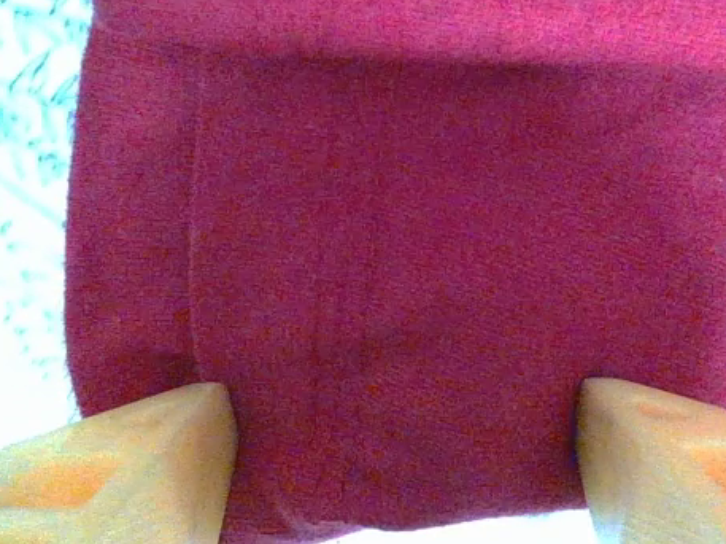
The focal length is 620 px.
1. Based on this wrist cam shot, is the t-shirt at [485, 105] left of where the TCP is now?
nope
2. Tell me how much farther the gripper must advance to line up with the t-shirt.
0.7 inches
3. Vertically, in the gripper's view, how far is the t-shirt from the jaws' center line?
1.7 inches up
